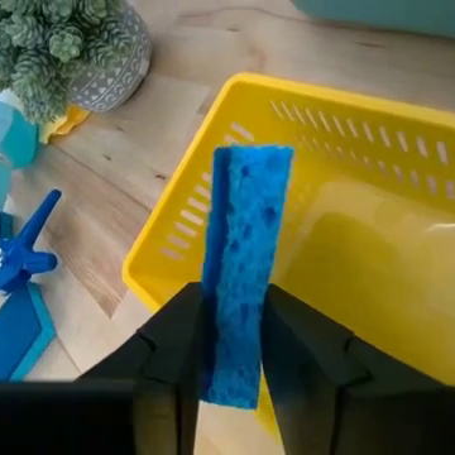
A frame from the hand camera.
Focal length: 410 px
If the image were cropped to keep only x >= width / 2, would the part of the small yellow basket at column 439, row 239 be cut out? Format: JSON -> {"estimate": "no"}
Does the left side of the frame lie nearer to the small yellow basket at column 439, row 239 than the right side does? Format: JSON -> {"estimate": "no"}
